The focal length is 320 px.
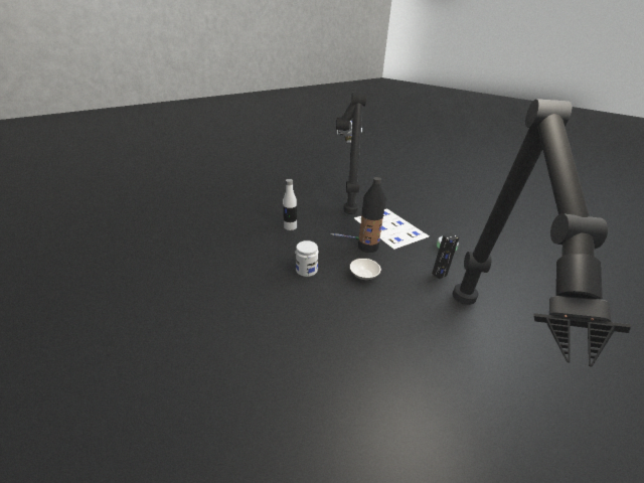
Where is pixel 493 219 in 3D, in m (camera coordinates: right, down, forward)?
(0.487, -0.061, 0.915)

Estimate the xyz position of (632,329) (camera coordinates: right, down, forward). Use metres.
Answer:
(1.002, 0.284, 1.041)

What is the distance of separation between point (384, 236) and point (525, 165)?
2.356ft

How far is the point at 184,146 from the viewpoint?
240.0 cm

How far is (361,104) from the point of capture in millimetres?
1412

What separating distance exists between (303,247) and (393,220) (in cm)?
59.6

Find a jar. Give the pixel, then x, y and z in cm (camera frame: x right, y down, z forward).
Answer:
[306, 259], at (-5.6, 6.3, 115.4)

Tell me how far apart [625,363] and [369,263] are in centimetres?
80.7

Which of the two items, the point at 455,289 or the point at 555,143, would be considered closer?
the point at 555,143

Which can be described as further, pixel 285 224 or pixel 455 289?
pixel 285 224

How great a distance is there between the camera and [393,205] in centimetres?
171.0

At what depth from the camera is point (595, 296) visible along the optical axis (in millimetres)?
529

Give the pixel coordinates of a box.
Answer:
(445, 255)

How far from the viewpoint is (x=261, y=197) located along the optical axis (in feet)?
5.70

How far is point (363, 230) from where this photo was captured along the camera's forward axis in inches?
51.36

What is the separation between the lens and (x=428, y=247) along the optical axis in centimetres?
139.7

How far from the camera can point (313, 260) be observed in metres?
1.17

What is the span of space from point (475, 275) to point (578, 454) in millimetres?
499

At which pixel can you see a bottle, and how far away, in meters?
[371,217], 1.256 meters

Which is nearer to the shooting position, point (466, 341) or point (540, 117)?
point (540, 117)
